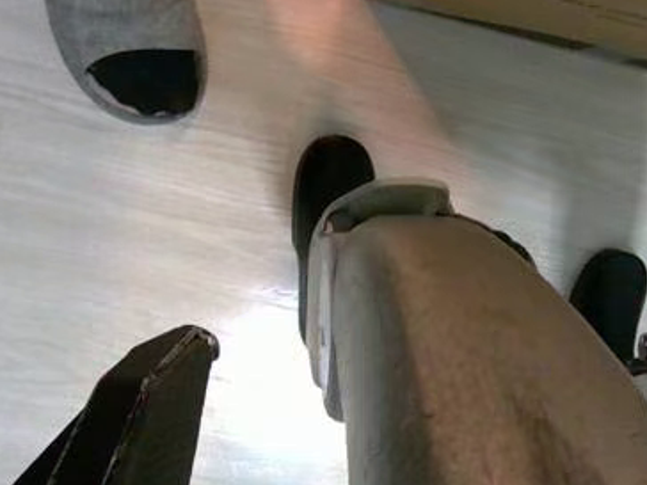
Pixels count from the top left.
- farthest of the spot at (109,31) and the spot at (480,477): The spot at (109,31)
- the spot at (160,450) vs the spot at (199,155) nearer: The spot at (160,450)
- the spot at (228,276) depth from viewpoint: 22.5 inches
